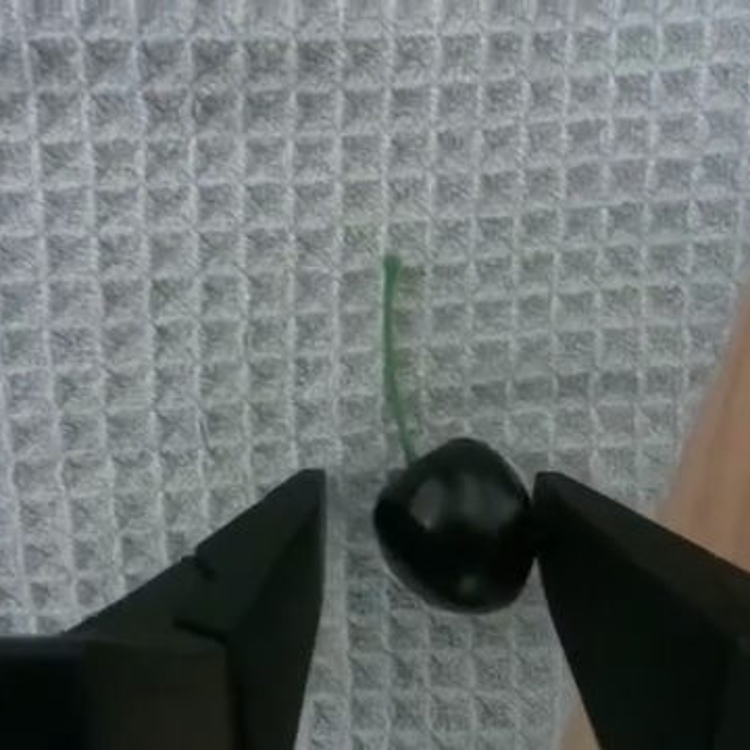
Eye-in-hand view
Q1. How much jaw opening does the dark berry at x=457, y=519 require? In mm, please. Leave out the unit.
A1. 24

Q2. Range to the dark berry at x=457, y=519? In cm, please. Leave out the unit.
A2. 9.9

